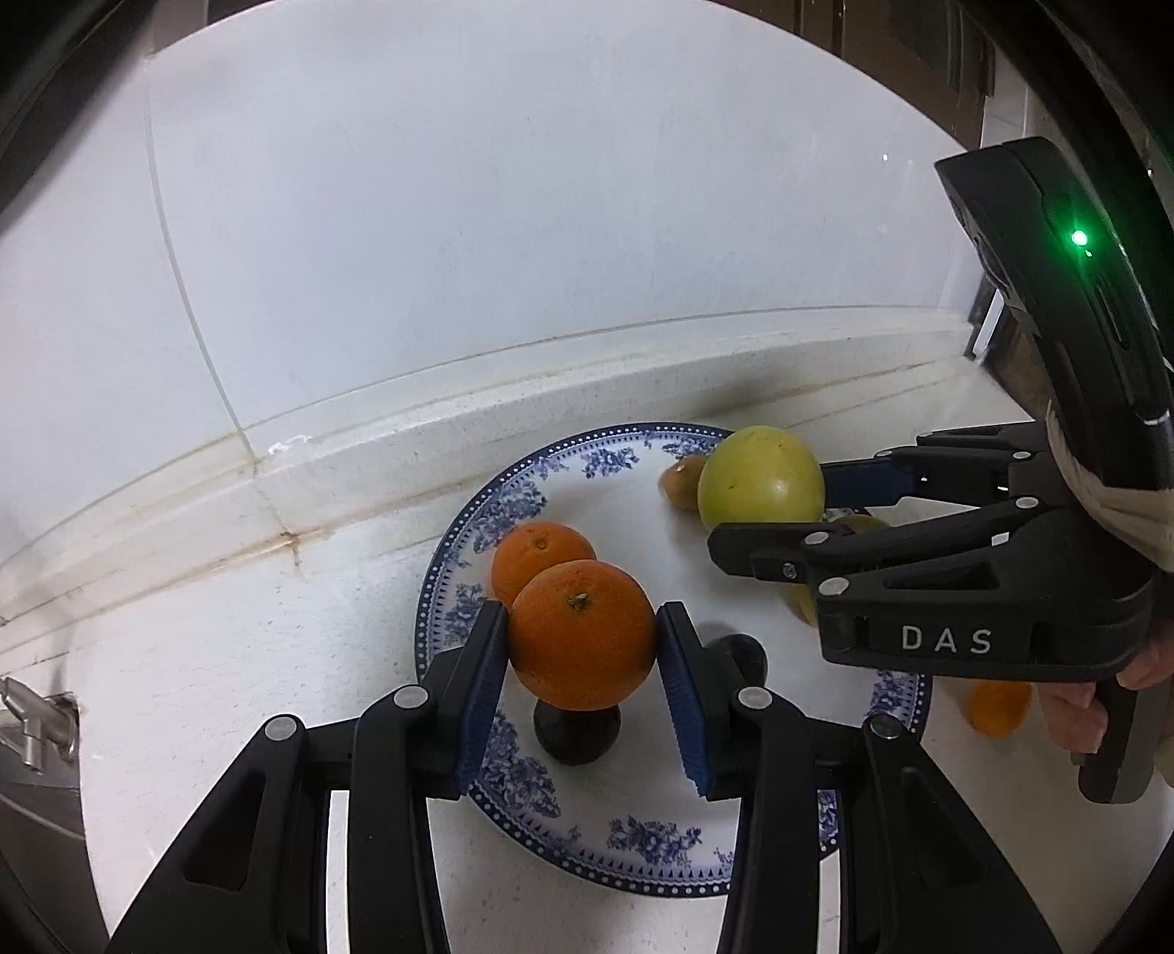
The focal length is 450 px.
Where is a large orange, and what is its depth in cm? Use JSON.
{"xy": [580, 621], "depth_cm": 10.2}
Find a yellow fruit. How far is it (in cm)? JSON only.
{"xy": [760, 475], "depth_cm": 14.4}
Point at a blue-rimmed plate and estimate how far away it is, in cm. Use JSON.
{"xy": [625, 823], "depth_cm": 11.6}
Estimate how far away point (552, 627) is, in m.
0.102
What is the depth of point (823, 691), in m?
0.149
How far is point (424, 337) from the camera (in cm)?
18.1
